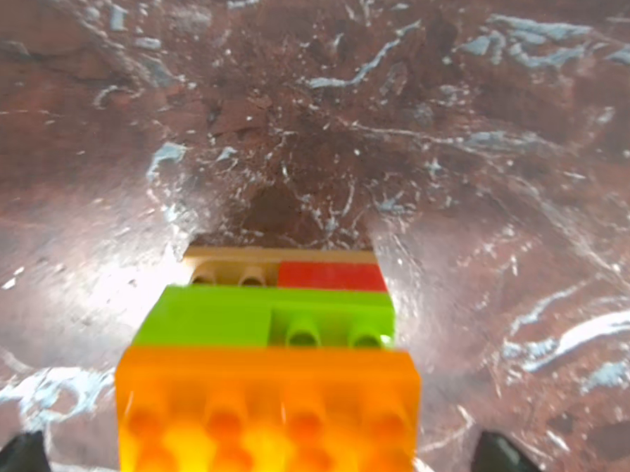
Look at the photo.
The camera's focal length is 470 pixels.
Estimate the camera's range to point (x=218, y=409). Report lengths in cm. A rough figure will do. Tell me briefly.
The distance from the camera to point (x=218, y=409) is 10 cm.

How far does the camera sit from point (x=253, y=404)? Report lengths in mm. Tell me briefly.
From where the picture was taken, point (x=253, y=404) is about 100 mm away.

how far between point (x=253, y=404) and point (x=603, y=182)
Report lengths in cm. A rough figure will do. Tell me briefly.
As the crow flies, point (x=253, y=404) to point (x=603, y=182) is 13 cm.

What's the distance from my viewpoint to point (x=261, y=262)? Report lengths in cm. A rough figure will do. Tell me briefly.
Point (x=261, y=262) sits 15 cm from the camera.

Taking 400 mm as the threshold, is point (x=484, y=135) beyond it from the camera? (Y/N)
N

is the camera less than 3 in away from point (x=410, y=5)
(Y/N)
N

